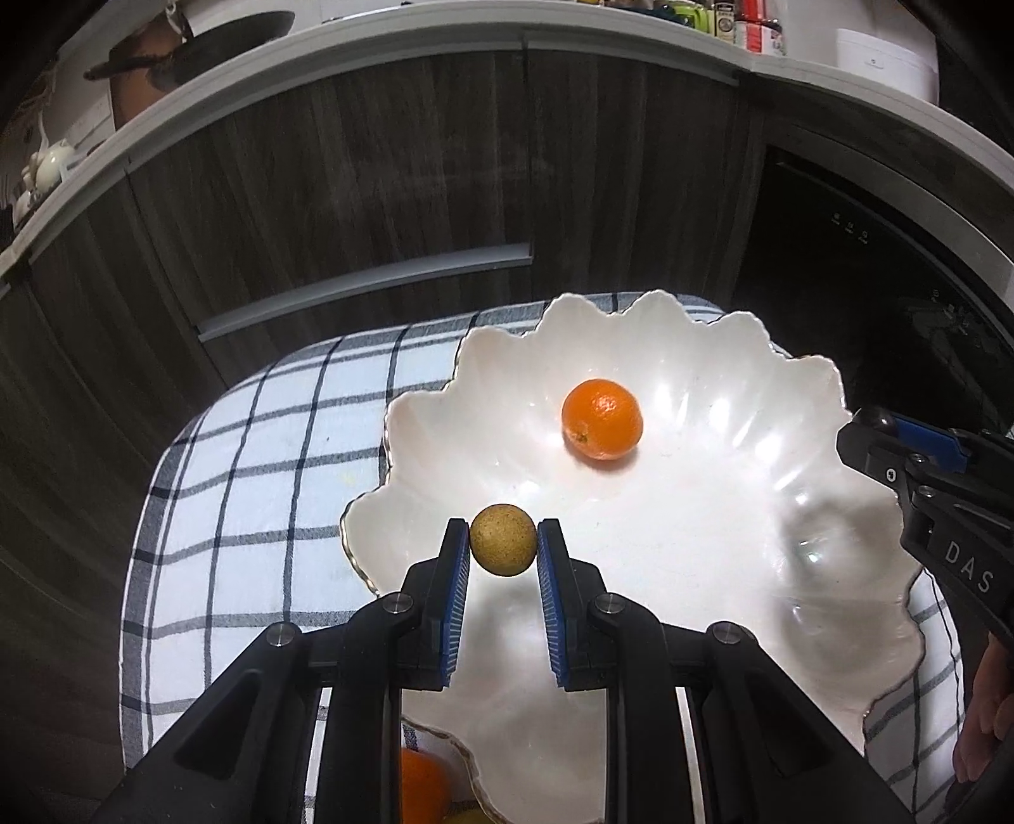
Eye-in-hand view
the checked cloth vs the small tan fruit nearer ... the small tan fruit
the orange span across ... 45 mm
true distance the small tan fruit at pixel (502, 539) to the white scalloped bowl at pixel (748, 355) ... 205 mm
